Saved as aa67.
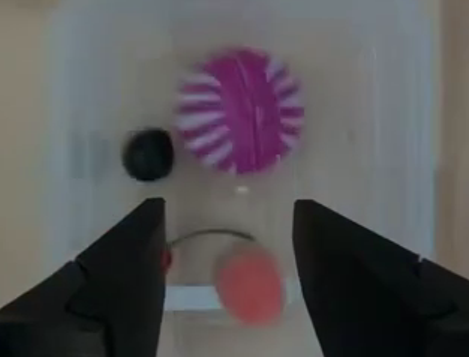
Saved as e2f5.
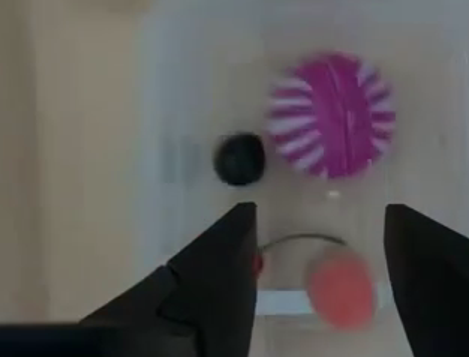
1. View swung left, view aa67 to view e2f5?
Yes
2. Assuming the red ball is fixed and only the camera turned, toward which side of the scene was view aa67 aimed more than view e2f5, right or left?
Right
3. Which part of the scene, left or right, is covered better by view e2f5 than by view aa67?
Left
